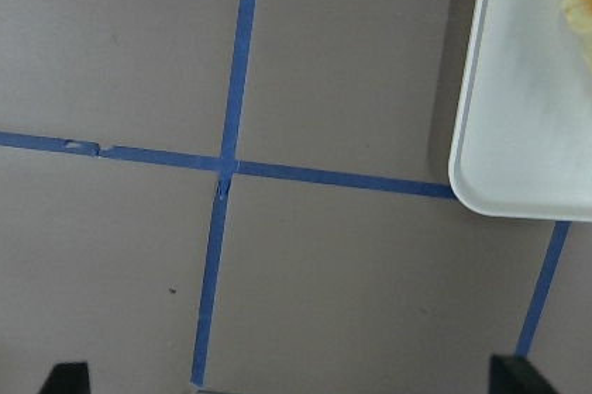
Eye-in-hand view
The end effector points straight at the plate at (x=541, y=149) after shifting 0.19 metres right and 0.02 metres up.
